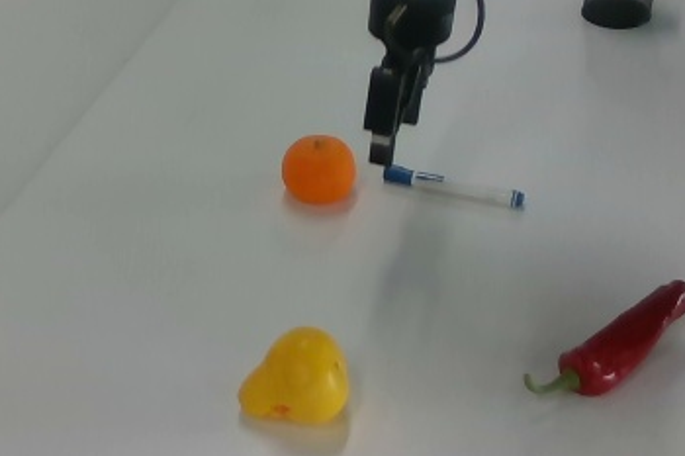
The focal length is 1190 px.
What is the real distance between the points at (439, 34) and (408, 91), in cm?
5.8
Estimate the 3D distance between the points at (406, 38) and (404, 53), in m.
0.015
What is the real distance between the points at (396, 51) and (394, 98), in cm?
4.4
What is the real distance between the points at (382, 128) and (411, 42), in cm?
7.8
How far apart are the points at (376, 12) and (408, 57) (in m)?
0.048
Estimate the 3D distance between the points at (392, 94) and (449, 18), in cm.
8.4
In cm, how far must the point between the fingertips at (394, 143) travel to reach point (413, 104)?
4.9
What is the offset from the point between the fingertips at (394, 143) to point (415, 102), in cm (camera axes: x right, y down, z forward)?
2.4, -4.0, 1.8
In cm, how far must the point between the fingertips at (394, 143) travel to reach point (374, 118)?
7.3
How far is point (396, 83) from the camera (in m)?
1.020
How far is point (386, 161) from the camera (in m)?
1.080
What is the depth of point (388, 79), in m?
1.022
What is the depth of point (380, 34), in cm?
104.3
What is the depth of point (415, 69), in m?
1.061
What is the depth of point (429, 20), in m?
1.021
